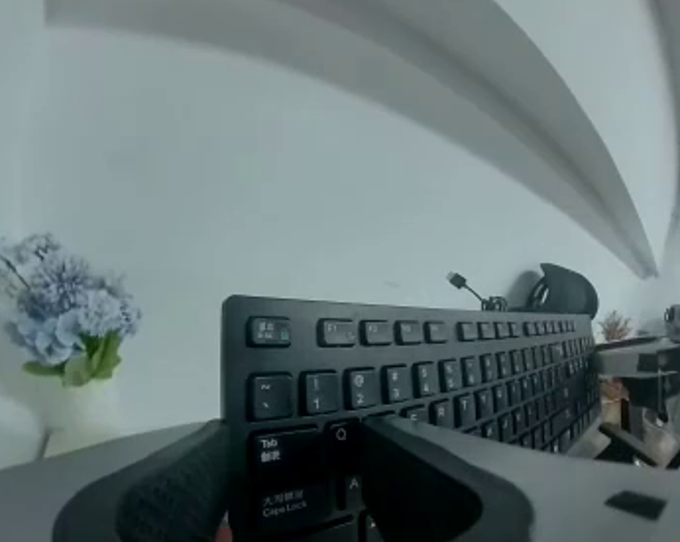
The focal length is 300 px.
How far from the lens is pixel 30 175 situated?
235mm

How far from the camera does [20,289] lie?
7.06 inches

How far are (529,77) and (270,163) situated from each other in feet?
1.590

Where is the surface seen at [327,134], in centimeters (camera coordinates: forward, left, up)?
(42.8, 1.6, 20.8)

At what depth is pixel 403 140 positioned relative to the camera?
1.654ft

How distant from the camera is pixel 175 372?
0.406 metres

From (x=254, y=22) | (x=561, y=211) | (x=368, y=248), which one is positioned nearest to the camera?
(x=254, y=22)

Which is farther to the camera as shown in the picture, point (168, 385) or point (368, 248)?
point (368, 248)

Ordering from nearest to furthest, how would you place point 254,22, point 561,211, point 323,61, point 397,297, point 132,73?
point 132,73 < point 254,22 < point 323,61 < point 397,297 < point 561,211

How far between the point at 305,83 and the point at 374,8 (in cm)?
16.0

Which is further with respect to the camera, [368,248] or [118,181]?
[368,248]

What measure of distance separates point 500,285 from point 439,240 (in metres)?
0.335

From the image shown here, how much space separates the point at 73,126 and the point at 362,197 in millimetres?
432

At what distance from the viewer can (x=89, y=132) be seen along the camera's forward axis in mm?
262

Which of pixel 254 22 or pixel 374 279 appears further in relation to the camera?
pixel 374 279

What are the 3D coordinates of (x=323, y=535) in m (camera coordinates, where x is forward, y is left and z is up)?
(0.085, 0.003, -0.095)

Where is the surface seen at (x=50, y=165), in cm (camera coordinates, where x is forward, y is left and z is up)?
(24.6, 34.5, 13.2)

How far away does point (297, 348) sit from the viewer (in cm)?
10.0

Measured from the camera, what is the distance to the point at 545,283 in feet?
2.538

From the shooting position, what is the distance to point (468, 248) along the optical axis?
688 mm

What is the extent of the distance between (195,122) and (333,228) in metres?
0.261

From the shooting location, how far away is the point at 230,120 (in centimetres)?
35.1

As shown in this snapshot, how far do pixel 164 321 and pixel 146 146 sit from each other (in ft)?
0.800
